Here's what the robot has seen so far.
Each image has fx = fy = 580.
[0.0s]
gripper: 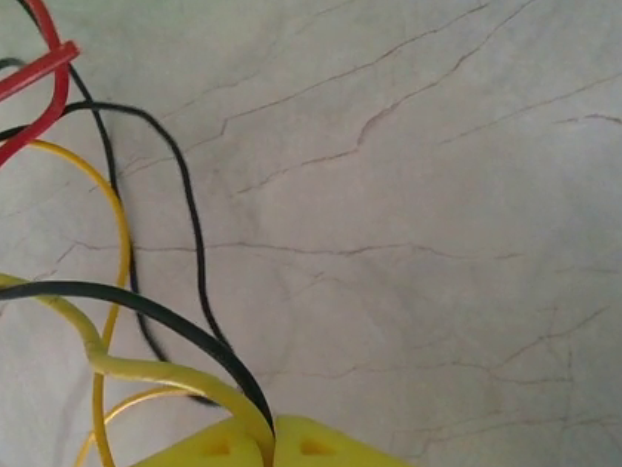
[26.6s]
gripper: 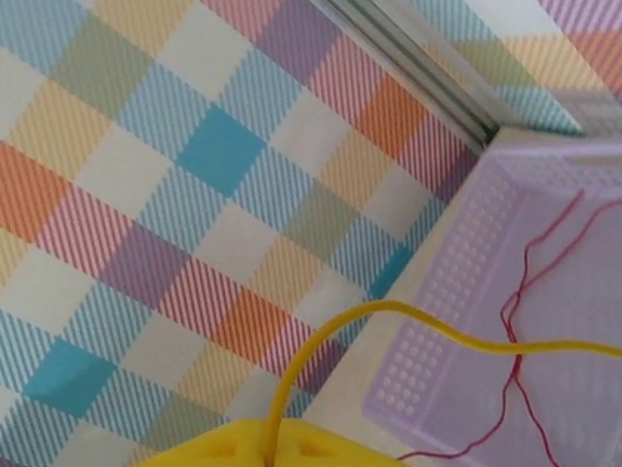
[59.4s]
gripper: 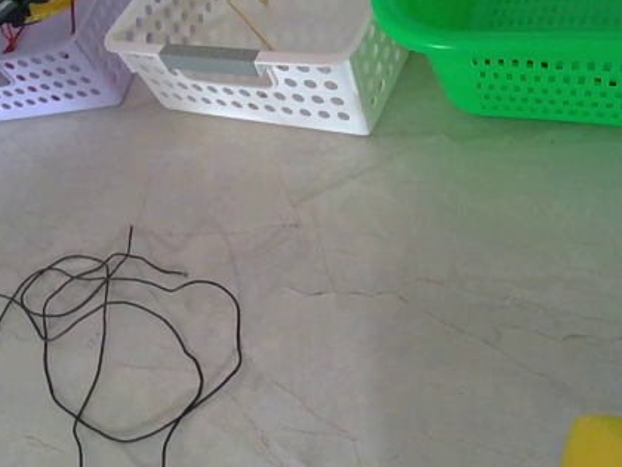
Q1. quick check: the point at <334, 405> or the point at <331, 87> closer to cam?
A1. point at <334, 405>

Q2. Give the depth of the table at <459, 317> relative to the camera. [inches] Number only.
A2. 12.9

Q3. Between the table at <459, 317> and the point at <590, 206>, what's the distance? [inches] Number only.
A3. 3.9

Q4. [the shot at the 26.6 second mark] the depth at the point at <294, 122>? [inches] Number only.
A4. 29.8

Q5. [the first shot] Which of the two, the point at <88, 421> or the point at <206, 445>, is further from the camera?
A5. point at <88, 421>

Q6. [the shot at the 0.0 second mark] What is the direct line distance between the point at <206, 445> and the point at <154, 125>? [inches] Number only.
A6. 3.6

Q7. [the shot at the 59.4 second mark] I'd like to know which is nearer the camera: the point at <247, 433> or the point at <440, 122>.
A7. point at <247, 433>

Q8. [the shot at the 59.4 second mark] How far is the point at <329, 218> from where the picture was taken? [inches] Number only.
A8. 15.1

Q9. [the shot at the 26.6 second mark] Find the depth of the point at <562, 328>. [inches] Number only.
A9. 23.3

